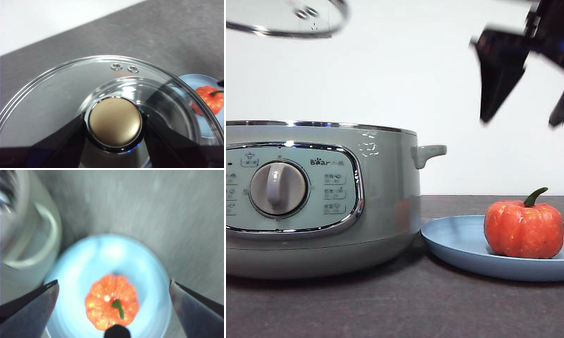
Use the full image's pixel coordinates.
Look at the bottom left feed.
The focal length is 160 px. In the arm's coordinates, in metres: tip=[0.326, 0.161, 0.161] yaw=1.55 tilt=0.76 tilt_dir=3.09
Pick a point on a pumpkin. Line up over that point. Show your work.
Pumpkin: pixel (112, 304)
Where the gripper would land: (112, 296)
Offset right in the image: about 0.000 m
Offset up in the image: about -0.011 m
Image right, in the arm's axes = (cos(yaw), sin(yaw)) = (cos(1.55), sin(1.55)) = (0.021, 1.000)
Image up, in the arm's axes = (-sin(yaw), cos(yaw)) = (-1.000, 0.021)
Move = offset right * image right + offset up * image up = 0.000 * (0.021, 1.000) + (-0.011) * (-1.000, 0.021) = (0.011, 0.000) m
Target = tip + move = (0.326, 0.161) + (0.011, 0.000) = (0.337, 0.161) m
Distance to move = sqrt(0.011^2 + 0.000^2) = 0.011 m
Lined up already (within 0.02 m)? 0.011 < 0.02, so yes
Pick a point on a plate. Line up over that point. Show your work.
Plate: pixel (105, 255)
Where the gripper would land: (112, 296)
Offset right in the image: about -0.012 m
Offset up in the image: about 0.077 m
Image right, in the arm's axes = (cos(yaw), sin(yaw)) = (cos(1.55), sin(1.55)) = (0.021, 1.000)
Image up, in the arm's axes = (-sin(yaw), cos(yaw)) = (-1.000, 0.021)
Move = offset right * image right + offset up * image up = -0.012 * (0.021, 1.000) + 0.077 * (-1.000, 0.021) = (-0.077, -0.010) m
Target = tip + move = (0.326, 0.161) + (-0.077, -0.010) = (0.249, 0.151) m
Distance to move = sqrt((-0.077)^2 + (-0.010)^2) = 0.078 m
Lined up already (within 0.02 m)? 0.078 >= 0.02, so no
